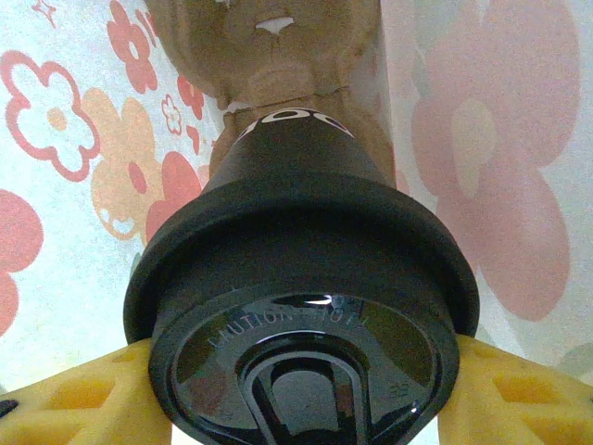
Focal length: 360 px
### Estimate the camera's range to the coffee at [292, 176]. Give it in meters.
0.071

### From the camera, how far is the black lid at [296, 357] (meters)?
0.073

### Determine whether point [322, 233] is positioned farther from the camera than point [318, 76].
No

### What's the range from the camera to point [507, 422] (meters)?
0.060

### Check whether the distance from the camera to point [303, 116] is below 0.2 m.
Yes

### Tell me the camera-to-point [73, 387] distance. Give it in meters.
0.071

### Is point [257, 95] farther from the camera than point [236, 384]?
Yes

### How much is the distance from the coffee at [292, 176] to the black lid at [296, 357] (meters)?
0.036

